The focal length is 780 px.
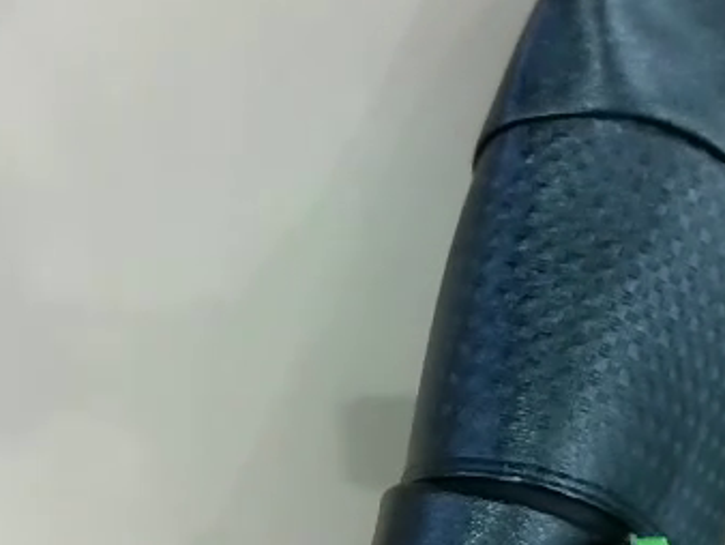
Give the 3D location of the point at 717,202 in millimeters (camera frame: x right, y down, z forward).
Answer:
(68, -14, 139)

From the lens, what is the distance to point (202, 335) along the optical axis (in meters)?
0.23

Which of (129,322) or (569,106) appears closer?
(569,106)

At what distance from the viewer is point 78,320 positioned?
0.770ft

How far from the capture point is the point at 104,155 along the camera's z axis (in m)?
0.22

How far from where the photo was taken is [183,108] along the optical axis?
0.21m

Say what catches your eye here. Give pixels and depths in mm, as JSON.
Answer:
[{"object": "glossy black leather shoe", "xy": [633, 262], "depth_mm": 136}]

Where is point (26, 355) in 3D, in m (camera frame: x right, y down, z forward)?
(-0.111, 0.026, 0.242)

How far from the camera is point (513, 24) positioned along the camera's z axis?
0.19 metres

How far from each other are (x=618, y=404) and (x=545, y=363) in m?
0.01

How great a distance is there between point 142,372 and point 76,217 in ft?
0.17

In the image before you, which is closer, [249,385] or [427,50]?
[427,50]

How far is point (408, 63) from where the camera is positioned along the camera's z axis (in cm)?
20.0

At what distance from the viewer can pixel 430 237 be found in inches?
8.19

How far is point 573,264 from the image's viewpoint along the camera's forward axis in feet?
0.45

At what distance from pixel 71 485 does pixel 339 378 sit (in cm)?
10.7

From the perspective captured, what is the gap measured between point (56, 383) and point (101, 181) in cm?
6.9

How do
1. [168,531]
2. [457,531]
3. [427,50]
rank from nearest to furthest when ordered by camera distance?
[457,531] < [427,50] < [168,531]
